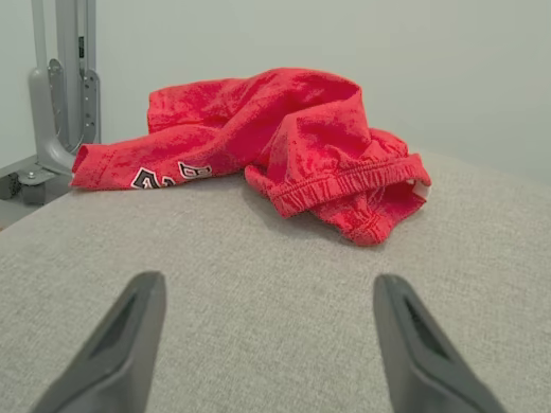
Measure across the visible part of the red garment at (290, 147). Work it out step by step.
Real span ≈ 24.0 cm
Edges: (147, 118), (428, 176)
Span in pixels = √((428 − 147)² + (176 − 118)²) = 287 px
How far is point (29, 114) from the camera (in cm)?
99.7
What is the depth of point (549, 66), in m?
0.73
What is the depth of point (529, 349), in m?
0.29
